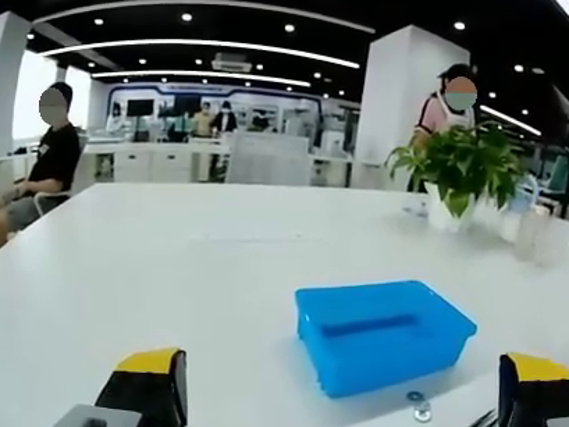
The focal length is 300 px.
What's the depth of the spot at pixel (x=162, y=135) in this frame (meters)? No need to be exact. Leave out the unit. 4.7
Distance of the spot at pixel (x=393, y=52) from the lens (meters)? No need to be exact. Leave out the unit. 2.9
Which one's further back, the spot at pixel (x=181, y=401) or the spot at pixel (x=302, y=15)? spot at pixel (x=302, y=15)
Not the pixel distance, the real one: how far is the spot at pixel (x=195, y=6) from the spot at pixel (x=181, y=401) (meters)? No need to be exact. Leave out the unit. 4.4
